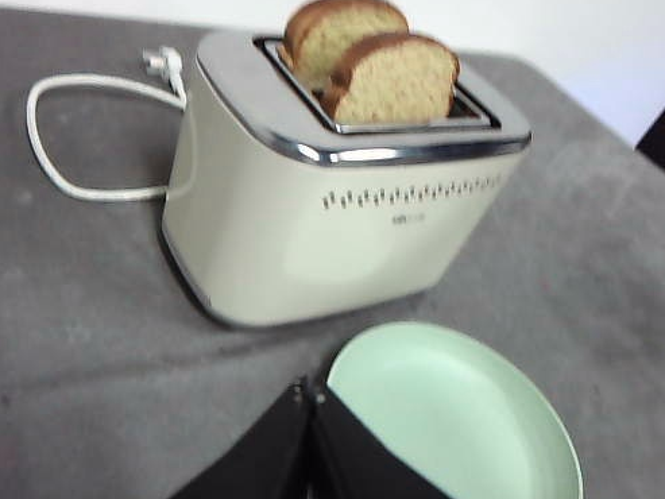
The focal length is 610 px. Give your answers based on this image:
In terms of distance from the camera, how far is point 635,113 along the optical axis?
1.65 meters

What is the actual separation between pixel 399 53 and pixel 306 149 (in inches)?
3.90

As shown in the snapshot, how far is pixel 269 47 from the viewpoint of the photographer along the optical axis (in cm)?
43.0

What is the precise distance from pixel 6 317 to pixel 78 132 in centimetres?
23.8

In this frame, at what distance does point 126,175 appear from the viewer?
0.56 metres

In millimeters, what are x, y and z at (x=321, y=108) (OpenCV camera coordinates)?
(-7, -90, 396)

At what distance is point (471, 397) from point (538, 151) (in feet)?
1.76

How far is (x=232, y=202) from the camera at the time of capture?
39.5 centimetres

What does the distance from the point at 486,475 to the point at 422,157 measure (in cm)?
23.3

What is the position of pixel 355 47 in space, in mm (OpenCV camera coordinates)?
(14, -128, 395)

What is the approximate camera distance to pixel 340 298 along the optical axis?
0.48m

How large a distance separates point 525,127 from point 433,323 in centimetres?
18.8

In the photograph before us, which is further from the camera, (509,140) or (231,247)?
(509,140)

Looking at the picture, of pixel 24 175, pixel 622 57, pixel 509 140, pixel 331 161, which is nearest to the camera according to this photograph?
pixel 331 161

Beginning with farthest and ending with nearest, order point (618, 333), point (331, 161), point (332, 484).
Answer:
point (618, 333), point (331, 161), point (332, 484)

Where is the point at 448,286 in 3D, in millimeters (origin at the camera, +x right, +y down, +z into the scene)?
(114, 37, 608)

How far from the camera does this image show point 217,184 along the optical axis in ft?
1.33

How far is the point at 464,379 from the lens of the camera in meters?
0.51

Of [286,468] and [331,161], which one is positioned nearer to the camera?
[286,468]

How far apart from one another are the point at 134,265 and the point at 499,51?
946 mm

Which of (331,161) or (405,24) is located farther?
(405,24)

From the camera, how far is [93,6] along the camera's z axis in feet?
2.52

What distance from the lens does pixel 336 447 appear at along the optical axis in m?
0.10
